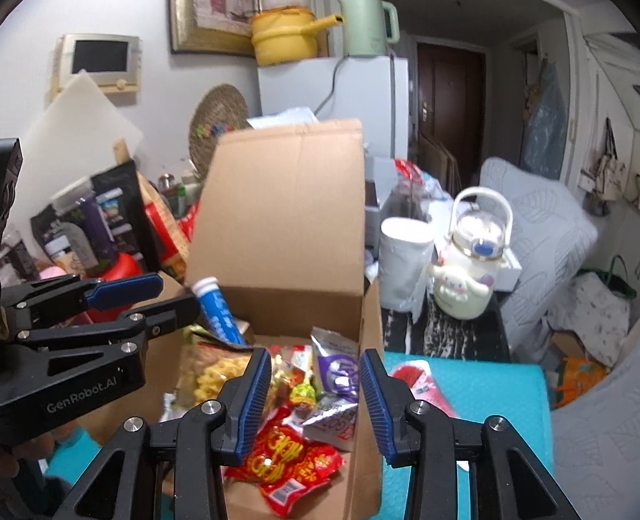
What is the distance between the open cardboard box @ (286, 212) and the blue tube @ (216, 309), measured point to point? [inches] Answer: roughly 5.6 inches
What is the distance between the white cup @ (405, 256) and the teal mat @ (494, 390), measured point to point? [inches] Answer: roughly 8.4 inches
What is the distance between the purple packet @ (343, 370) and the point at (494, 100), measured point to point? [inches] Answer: roughly 142.5 inches
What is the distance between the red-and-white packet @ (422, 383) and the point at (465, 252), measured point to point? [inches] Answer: roughly 7.1 inches
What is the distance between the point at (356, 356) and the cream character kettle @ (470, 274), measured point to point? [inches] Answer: roughly 7.5 inches
